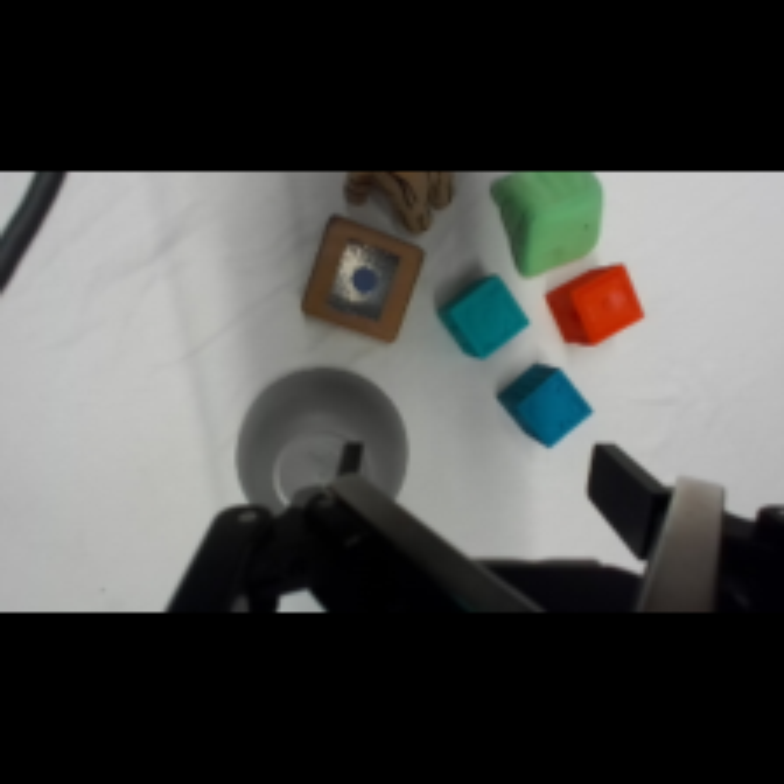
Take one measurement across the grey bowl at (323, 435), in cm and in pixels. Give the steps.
Actual size ≈ 15.9 cm
Edge pixels: (241, 445), (404, 425)
Apparent size = √((404 − 241)² + (445 − 425)²) = 164 px
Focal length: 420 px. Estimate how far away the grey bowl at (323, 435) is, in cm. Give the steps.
Depth = focal length × actual size / apparent size = 420 × 15.9 / 164 = 40.7 cm
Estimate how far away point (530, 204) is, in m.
0.350
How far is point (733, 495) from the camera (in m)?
0.507
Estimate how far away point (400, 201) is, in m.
0.382
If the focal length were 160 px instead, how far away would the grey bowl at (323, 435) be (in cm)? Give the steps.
Depth = focal length × actual size / apparent size = 160 × 15.9 / 164 = 15.5 cm
